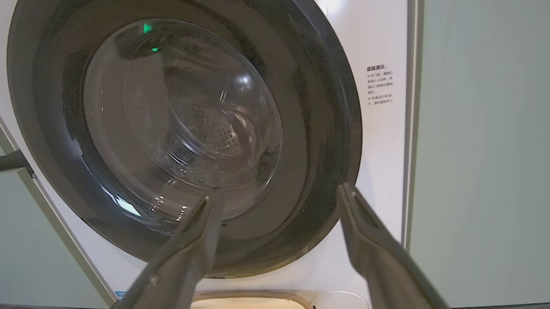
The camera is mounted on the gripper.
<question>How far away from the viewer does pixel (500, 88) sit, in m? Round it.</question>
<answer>0.31 metres</answer>
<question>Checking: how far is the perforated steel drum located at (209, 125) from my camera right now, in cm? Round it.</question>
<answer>40 centimetres</answer>
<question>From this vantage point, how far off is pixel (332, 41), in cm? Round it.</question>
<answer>27 centimetres</answer>
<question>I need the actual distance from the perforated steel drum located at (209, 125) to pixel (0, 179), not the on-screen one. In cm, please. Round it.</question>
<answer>42 centimetres</answer>
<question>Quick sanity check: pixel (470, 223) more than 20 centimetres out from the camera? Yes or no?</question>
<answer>Yes</answer>
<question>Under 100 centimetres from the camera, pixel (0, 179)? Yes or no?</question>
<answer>Yes</answer>
